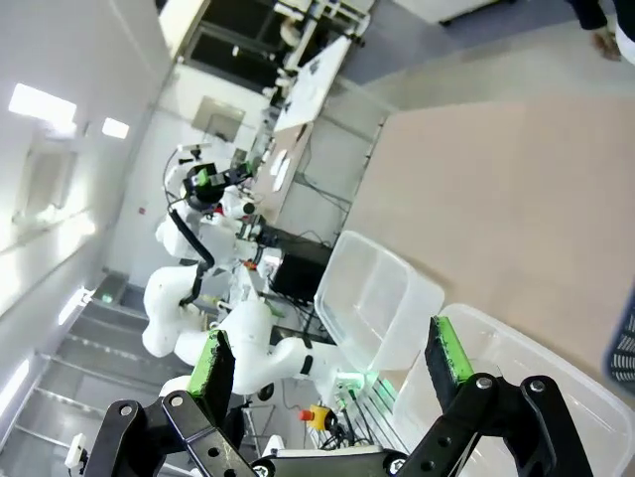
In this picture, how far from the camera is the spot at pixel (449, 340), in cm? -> approx. 12.0 cm
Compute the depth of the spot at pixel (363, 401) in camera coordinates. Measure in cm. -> approx. 92.7 cm
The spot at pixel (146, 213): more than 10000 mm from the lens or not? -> no
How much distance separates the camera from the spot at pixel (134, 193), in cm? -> approx. 476.0 cm
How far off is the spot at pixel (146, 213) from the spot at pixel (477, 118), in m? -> approx. 5.101 m
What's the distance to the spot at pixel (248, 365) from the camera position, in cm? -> approx. 84.9 cm
